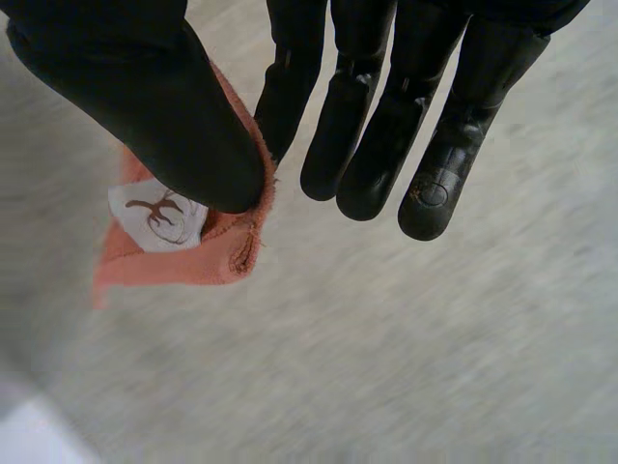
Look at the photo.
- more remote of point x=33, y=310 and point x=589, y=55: point x=589, y=55
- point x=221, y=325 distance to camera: 569mm
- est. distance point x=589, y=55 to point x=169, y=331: 815mm
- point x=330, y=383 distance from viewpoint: 588mm
